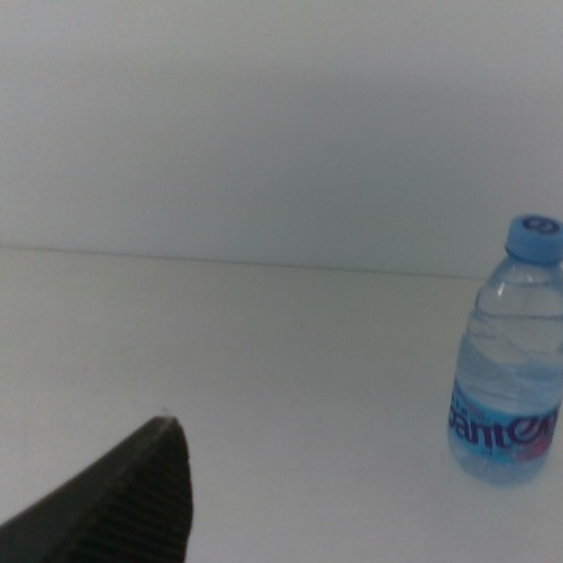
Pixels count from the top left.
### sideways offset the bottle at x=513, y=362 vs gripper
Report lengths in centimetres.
7.0 centimetres right

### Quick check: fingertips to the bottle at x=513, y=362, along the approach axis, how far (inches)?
9.4 inches

